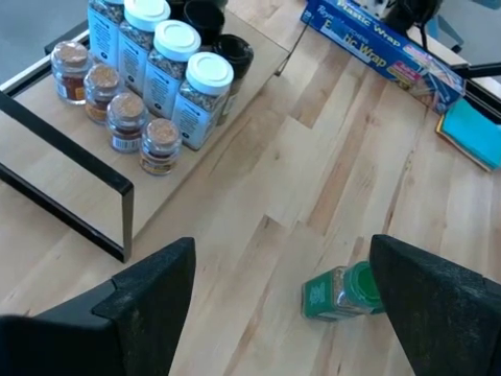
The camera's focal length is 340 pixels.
you're the gripper. is the green-topped jar at (x=340, y=294) less than 100mm from your fingertips?
Answer:
No
Should you shift left or right to be lined up with the white-topped jar at (x=210, y=73)? Reply in plain English.
Answer:
My answer: left.
wrist cam: the white-topped jar at (x=210, y=73) above or below the jaws' center line, how far
Measure in mm. A rough figure will do. Reply in plain English.
Answer:
The white-topped jar at (x=210, y=73) is 50mm up.
Would the hand remain short of the white-topped jar at (x=210, y=73) following a 600mm forward move along its axis?
Answer:
No
